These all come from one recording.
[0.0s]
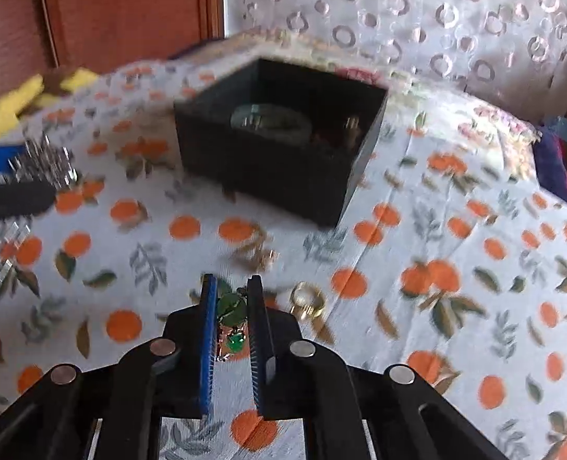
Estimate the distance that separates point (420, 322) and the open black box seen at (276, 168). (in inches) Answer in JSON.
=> {"estimate_in": 5.0}
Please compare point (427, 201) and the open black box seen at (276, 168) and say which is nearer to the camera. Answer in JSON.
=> {"estimate": "open black box seen at (276, 168)"}
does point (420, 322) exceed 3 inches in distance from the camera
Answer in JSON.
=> {"estimate": true}
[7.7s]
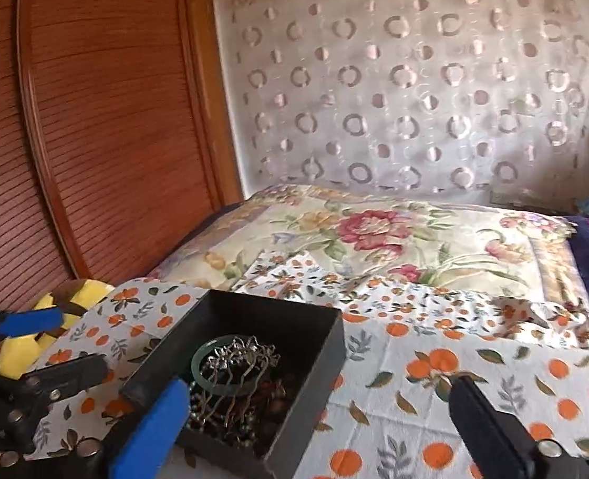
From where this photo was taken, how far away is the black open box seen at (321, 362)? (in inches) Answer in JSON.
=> {"estimate_in": 7.7}
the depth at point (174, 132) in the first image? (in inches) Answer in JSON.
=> {"estimate_in": 11.0}
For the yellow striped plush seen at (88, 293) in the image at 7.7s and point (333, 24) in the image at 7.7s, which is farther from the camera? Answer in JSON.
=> {"estimate": "point (333, 24) in the image at 7.7s"}
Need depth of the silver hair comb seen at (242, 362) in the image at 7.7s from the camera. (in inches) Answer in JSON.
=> {"estimate_in": 10.1}
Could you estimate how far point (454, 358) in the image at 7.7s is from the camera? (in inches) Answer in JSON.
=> {"estimate_in": 9.2}
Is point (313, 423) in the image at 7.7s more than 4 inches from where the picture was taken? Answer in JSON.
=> {"estimate": true}
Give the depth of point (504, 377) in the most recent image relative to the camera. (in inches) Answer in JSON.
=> {"estimate_in": 8.0}
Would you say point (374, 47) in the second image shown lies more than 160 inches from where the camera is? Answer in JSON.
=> {"estimate": false}
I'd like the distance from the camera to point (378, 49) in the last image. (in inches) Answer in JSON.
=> {"estimate_in": 65.8}
